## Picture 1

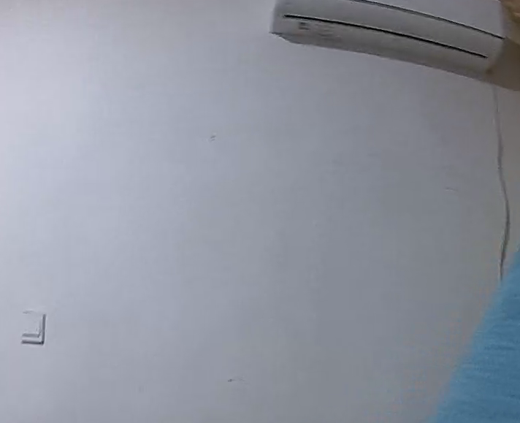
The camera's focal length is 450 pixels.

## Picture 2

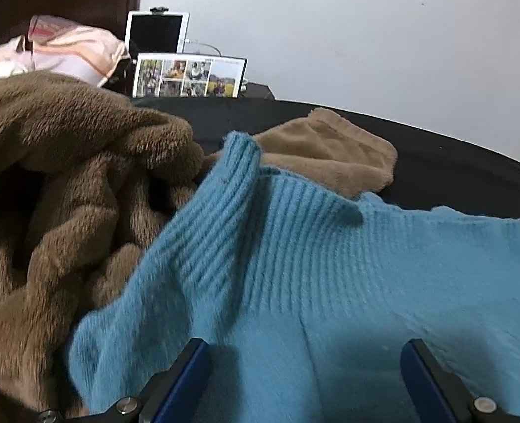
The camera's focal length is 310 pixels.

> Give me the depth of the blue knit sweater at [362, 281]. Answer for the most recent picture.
0.17 m.
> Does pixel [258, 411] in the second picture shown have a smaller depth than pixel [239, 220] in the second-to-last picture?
Yes.
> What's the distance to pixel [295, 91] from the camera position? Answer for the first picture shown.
1.51 m.
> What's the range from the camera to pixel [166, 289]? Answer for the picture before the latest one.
1.30 m.
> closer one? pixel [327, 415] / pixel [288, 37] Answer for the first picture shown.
Pixel [327, 415].
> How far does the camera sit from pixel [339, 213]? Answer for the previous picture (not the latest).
1.40 m.
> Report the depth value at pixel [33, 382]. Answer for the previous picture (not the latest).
1.20 m.
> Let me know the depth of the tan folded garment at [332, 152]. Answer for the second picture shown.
0.27 m.
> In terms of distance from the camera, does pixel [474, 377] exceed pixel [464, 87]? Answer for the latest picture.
No.
